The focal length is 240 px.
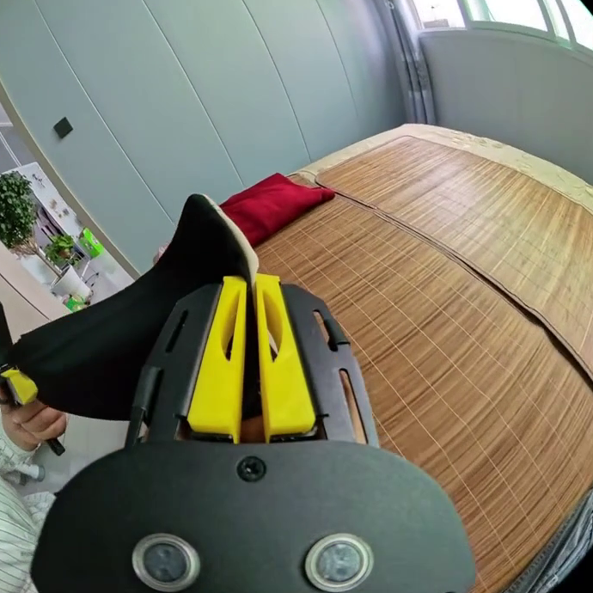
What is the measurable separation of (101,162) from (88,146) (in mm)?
141

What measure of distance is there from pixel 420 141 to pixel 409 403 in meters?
1.22

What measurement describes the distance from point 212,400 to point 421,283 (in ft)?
1.85

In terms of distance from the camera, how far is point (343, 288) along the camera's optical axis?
582 millimetres

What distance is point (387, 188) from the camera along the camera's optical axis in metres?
0.79

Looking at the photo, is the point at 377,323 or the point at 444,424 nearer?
the point at 444,424

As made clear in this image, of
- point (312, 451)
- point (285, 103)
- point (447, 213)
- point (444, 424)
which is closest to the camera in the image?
point (312, 451)

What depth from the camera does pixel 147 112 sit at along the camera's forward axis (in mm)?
979

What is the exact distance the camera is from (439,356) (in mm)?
415

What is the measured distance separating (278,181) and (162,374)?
0.97m

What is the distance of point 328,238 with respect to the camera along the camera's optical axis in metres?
0.71

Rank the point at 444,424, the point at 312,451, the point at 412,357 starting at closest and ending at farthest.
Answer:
1. the point at 312,451
2. the point at 444,424
3. the point at 412,357

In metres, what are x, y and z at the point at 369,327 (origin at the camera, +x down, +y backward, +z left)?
(0.064, -0.500, -0.155)

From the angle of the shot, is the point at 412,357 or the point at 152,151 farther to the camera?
the point at 152,151

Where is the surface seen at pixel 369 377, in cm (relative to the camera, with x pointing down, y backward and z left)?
(15.2, -43.3, -14.1)

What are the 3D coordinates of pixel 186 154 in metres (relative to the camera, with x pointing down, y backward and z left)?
(-0.925, -1.268, 0.690)

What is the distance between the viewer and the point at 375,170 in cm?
89.1

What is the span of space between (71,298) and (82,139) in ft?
5.68

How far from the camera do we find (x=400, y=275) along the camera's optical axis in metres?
0.56

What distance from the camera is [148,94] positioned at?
911 mm

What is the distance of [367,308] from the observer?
1.731ft

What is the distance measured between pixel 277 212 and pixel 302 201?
103mm

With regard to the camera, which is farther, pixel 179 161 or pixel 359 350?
pixel 179 161
